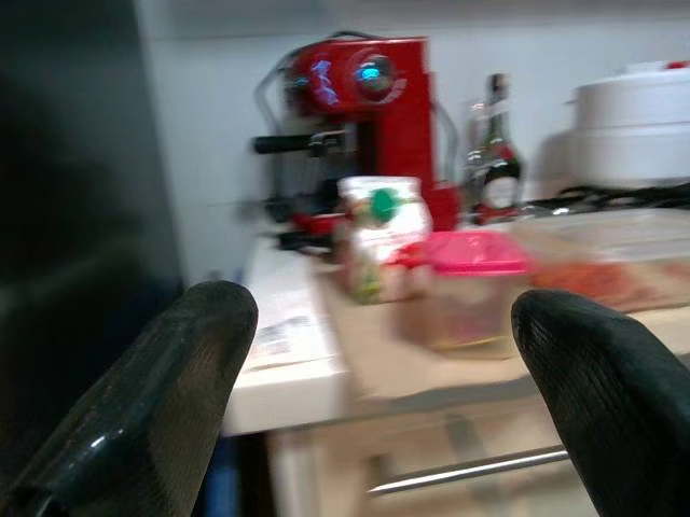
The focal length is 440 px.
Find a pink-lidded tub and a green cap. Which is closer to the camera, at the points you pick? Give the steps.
Pink-lidded tub: at (480, 268), depth ≈ 28.1 cm
Green cap: at (384, 199), depth ≈ 38.9 cm
Compare the depths: 28.1 < 38.9
Closer: pink-lidded tub
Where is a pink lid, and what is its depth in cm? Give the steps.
Pixel: (460, 253)
Edges: (427, 253), (524, 253)
Span in pixels = 524 - 427 = 97 px
Actual span ≈ 6.4 cm
Depth = focal length · actual span / span in pixels = 440 · 6.4 / 97 = 29.0 cm
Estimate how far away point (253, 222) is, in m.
0.846
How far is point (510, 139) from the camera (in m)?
0.841
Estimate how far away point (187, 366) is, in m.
0.066
